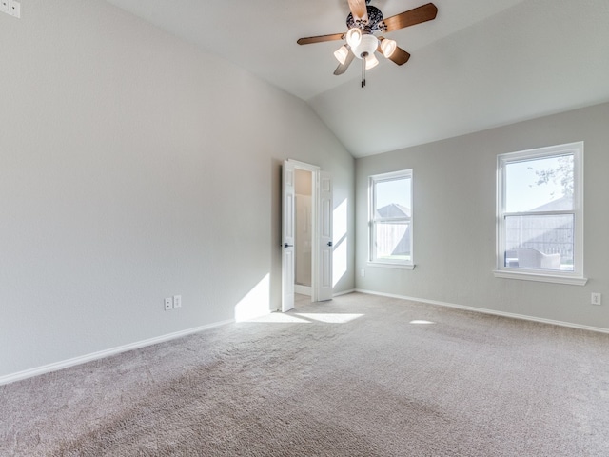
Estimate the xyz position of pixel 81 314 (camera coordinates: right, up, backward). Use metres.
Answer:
(-1.92, -0.74, -2.53)

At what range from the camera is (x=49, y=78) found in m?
2.37

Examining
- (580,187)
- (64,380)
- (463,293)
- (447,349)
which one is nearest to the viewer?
(64,380)

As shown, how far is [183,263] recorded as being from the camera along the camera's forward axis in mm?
3150

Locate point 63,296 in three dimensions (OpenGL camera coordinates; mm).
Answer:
(-2012, -568, -2445)

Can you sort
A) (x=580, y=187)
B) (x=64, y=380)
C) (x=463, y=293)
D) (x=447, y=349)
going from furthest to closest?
(x=463, y=293) → (x=580, y=187) → (x=447, y=349) → (x=64, y=380)

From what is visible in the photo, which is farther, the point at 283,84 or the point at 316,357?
the point at 283,84

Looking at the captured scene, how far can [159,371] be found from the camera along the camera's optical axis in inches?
93.3

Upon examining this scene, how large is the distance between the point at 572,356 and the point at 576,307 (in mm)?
1063

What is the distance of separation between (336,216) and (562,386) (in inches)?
138

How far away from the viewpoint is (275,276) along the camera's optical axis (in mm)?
4090

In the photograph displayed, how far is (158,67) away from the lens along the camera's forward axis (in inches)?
117

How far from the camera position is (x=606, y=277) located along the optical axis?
10.6ft

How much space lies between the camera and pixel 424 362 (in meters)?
2.54

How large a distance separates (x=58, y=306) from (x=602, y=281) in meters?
5.41

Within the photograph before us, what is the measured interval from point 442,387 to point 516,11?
328 centimetres

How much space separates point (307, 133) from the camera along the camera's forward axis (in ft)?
15.0

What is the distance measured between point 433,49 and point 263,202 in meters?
2.65

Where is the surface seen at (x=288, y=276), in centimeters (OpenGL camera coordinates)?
(-22, -68, -417)

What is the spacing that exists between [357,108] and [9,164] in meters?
3.95

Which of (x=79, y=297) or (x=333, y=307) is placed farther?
(x=333, y=307)

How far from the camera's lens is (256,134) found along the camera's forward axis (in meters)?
3.84
